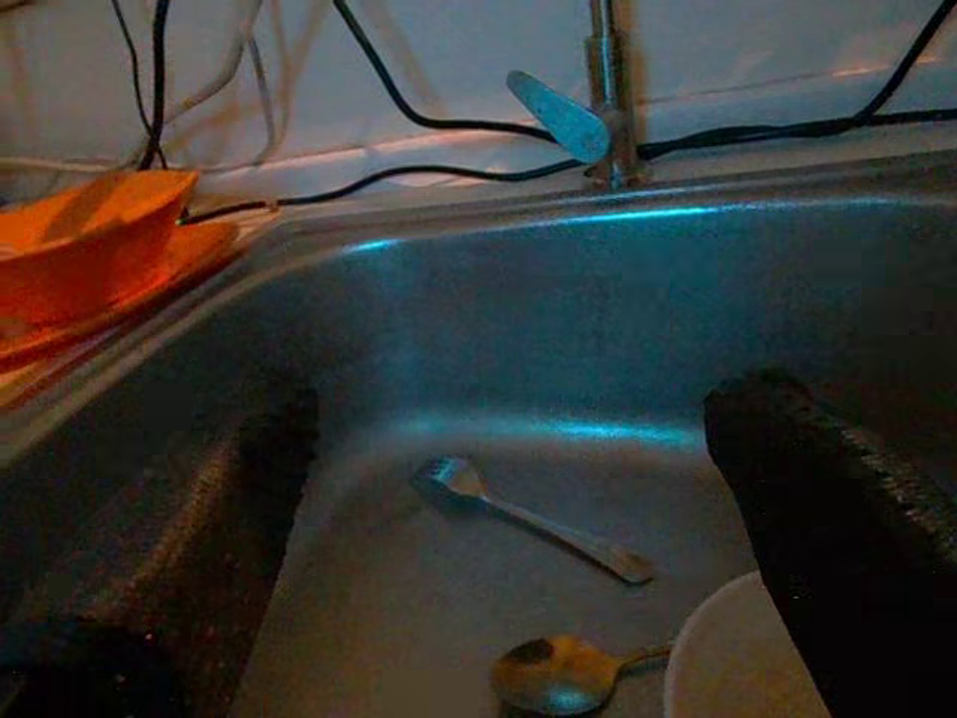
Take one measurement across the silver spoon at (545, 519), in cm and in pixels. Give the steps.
Actual size ≈ 17.8 cm
Edge pixels: (429, 462), (653, 573)
Size in the image = √((653 - 429)² + (573 - 462)²) = 250 px
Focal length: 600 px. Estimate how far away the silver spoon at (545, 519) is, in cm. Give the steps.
Distance = focal length · actual size / size in the image = 600 · 17.8 / 250 = 42.7 cm
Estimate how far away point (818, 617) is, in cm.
7.2
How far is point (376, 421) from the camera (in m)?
0.464
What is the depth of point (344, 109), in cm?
48.9
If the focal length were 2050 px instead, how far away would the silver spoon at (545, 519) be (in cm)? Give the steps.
Distance = focal length · actual size / size in the image = 2050 · 17.8 / 250 = 146.0 cm
